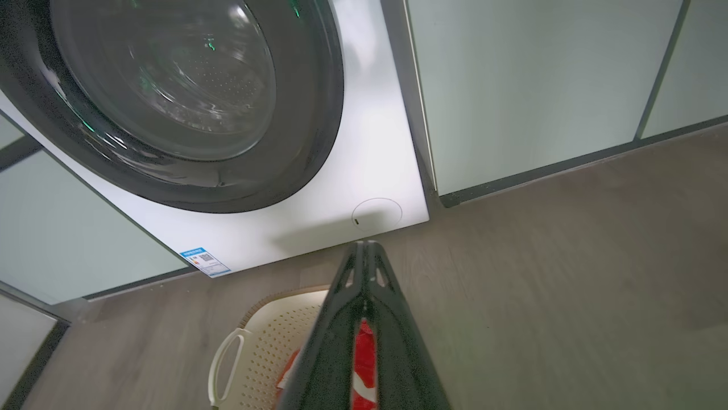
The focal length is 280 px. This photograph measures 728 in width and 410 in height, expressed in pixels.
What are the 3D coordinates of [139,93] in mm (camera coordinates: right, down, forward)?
(-347, -172, 427)

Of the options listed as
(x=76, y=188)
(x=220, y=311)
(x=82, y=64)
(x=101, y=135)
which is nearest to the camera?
(x=82, y=64)

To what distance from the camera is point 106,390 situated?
648 mm

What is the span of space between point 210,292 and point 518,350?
0.735 metres

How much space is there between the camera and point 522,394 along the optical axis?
0.401 metres

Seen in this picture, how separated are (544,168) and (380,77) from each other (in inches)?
16.74

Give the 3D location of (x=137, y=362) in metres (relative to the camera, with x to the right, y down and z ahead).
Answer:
(-0.559, 0.397, 0.677)

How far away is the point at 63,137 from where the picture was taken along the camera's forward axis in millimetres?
415

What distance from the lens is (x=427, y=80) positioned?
0.447 meters

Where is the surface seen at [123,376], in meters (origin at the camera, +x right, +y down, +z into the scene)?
(-0.586, 0.425, 0.660)

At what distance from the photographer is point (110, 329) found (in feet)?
2.599

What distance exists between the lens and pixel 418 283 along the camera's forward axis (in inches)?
22.74

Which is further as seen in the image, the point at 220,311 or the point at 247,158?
the point at 220,311

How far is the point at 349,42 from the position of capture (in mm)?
388

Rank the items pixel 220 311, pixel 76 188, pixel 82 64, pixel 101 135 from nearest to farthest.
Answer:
pixel 82 64
pixel 101 135
pixel 76 188
pixel 220 311

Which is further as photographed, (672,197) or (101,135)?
(672,197)

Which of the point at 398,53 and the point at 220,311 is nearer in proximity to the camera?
the point at 398,53

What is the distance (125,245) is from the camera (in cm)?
64.9

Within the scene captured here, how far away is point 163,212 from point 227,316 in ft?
0.956

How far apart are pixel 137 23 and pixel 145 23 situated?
10 millimetres

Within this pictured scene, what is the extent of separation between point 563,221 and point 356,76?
511 millimetres

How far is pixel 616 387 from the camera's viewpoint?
1.220 feet

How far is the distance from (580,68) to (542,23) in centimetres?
11.6
